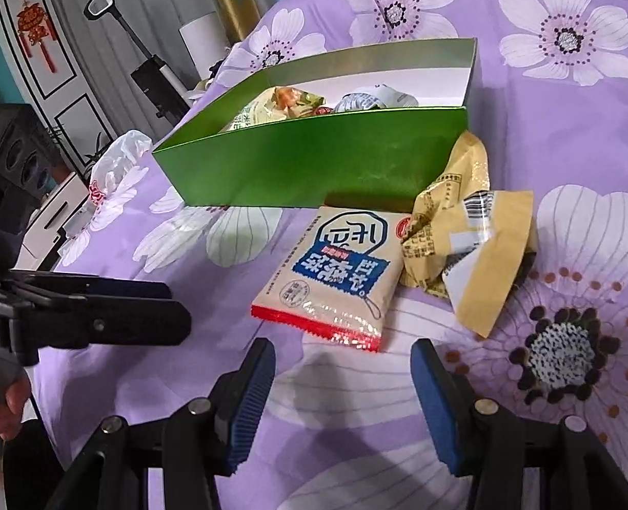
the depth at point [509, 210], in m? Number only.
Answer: 0.098
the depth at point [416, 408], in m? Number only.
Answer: 0.106
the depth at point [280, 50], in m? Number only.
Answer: 0.580
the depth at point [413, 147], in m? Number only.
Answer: 0.148
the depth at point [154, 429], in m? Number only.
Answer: 0.071
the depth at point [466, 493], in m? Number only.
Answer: 0.075
